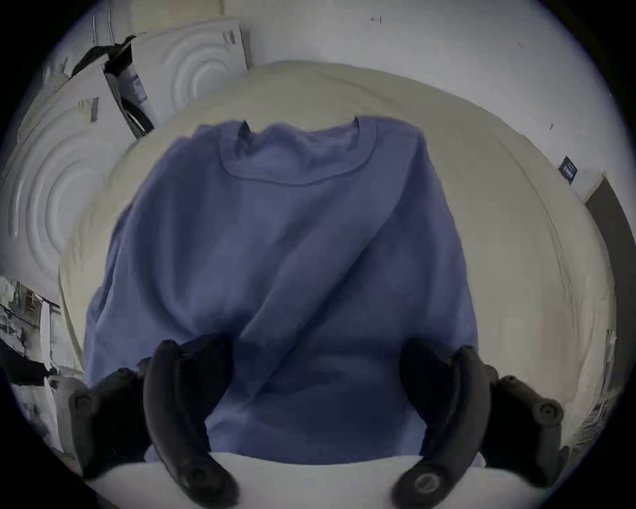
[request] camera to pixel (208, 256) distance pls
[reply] about 114 millimetres
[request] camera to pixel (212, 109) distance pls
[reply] about 258 millimetres
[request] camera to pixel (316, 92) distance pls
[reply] about 253 millimetres
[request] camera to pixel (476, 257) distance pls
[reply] about 112 millimetres
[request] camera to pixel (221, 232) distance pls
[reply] about 120 millimetres
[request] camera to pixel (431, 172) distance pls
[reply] about 136 millimetres
